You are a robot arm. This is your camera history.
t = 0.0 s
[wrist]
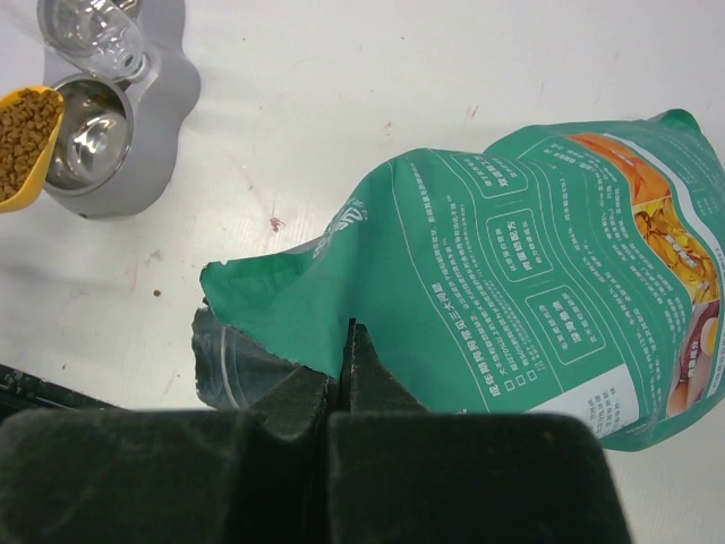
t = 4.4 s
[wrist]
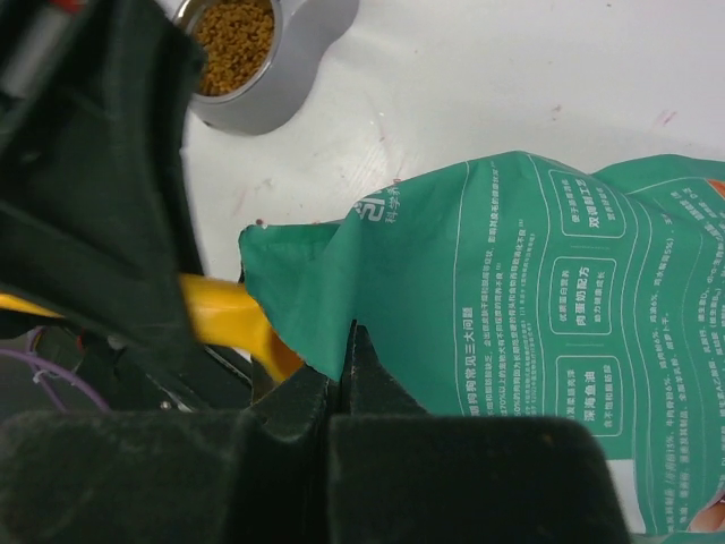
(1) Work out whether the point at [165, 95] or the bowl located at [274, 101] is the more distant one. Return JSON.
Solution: {"estimate": "bowl located at [274, 101]"}
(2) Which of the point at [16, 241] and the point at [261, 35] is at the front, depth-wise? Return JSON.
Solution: {"estimate": "point at [16, 241]"}
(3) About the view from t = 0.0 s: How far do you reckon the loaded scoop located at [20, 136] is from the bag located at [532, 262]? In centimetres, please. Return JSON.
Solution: {"estimate_cm": 41.9}
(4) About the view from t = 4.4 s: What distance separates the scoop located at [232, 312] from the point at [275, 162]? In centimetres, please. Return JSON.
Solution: {"estimate_cm": 34.3}
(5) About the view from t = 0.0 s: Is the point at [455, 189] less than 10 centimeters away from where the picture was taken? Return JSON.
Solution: {"estimate": false}
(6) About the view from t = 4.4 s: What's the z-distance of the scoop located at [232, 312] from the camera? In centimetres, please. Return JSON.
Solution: {"estimate_cm": 15.6}
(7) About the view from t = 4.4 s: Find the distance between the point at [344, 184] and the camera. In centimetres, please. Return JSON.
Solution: {"estimate_cm": 44.2}
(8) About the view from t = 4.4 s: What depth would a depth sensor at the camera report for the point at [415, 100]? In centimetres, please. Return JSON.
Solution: {"estimate_cm": 42.3}
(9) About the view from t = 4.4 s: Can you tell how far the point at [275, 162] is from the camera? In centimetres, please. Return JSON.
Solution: {"estimate_cm": 46.9}
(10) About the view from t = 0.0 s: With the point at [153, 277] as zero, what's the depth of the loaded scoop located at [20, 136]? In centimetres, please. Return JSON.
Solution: {"estimate_cm": -11.5}
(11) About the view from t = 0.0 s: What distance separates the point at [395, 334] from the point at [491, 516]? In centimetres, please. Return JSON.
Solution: {"estimate_cm": 13.7}
